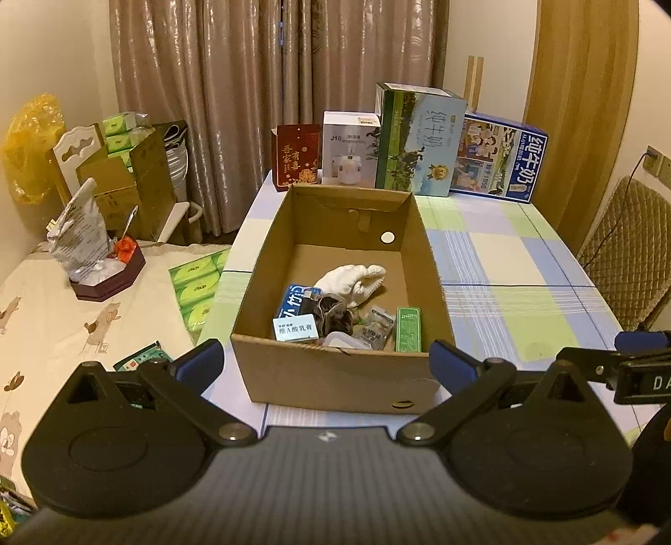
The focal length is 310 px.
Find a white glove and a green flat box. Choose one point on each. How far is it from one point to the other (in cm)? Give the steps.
White glove: pixel (350, 279), depth ≈ 46.2 cm
Green flat box: pixel (408, 329), depth ≈ 37.0 cm
Gap in the image plane ≈ 8.7 cm
Depth gap = 46.2 - 37.0 = 9.2 cm
Total distance = √(gap in the image plane² + depth gap²) = √(8.7² + 9.2²) = 12.7 cm
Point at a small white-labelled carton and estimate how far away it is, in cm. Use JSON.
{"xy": [295, 328], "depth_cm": 28.7}
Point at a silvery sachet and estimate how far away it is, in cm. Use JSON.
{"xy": [373, 329], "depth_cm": 42.0}
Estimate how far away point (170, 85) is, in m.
1.37
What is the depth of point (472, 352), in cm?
41.7
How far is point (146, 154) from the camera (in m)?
1.05
